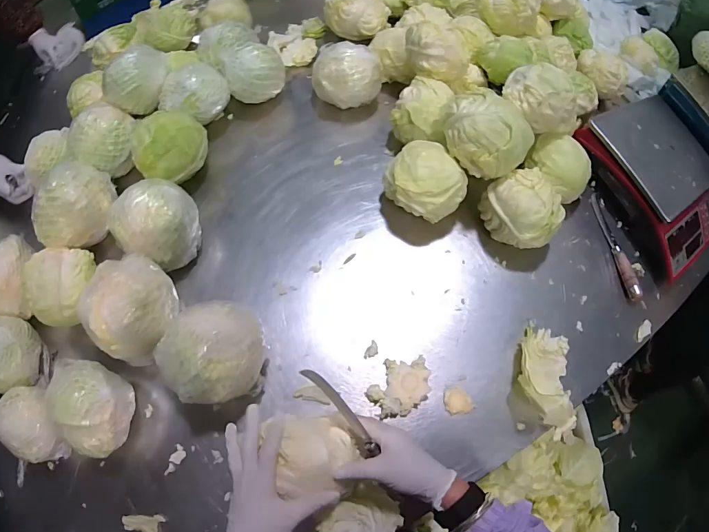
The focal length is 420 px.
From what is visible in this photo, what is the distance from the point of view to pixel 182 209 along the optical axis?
22.19 inches

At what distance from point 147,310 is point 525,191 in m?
0.522

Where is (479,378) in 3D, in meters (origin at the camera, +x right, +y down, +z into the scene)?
(0.178, 0.153, 0.564)

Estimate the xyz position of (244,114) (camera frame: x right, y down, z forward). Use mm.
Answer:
(-201, -294, 753)

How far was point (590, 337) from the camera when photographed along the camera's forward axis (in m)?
0.588

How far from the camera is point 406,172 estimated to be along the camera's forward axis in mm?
574

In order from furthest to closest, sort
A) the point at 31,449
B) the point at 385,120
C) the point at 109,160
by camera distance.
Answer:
the point at 385,120
the point at 109,160
the point at 31,449

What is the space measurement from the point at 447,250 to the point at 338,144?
0.856ft

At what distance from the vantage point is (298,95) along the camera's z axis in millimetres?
764

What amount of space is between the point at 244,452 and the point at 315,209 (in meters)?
0.389

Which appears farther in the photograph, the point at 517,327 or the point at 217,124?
the point at 217,124

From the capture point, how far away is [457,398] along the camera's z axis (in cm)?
54.8

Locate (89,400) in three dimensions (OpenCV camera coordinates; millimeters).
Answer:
(-330, 162, 434)

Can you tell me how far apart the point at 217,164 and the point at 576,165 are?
59.9cm

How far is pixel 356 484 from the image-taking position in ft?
1.614

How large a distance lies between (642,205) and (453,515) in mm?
591

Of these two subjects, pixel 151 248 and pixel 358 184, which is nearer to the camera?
pixel 151 248

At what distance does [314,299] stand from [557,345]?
0.365m

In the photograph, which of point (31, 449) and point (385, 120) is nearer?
point (31, 449)

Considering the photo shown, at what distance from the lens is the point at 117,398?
0.470 metres

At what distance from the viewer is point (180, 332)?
458 mm

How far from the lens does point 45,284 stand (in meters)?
0.498

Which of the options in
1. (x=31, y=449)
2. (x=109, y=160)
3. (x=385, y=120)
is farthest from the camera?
(x=385, y=120)
